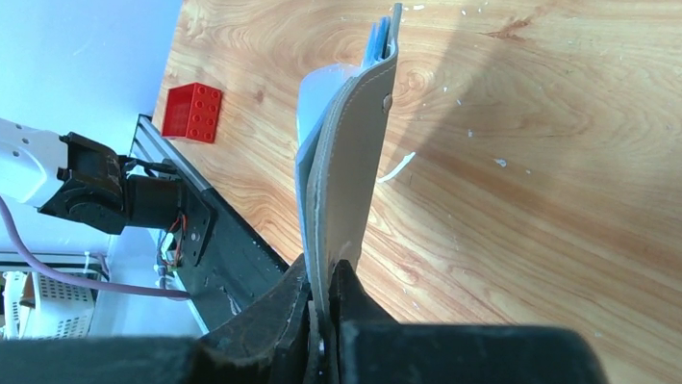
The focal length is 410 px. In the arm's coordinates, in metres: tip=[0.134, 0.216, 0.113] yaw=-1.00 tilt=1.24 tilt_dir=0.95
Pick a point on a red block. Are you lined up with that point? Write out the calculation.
Red block: pixel (193, 99)
Going straight down, the gripper lands at: (473, 273)
Error right in the picture ≈ -0.314 m
Error up in the picture ≈ 0.205 m
Picture right, in the arm's axes = (cos(yaw), sin(yaw)) = (cos(-1.00), sin(-1.00)) = (0.540, -0.841)
Picture up, in the arm's axes = (-sin(yaw), cos(yaw)) = (0.841, 0.540)
Move = error right × picture right + error up × picture up = -0.314 × (0.540, -0.841) + 0.205 × (0.841, 0.540) = (0.003, 0.375) m
Goal = tip + move = (0.134, 0.216) + (0.003, 0.375) = (0.137, 0.591) m
Distance to move = √(0.003² + 0.375²) = 0.375 m
Lined up (within 0.02 m)? 0.375 ≥ 0.02, so no
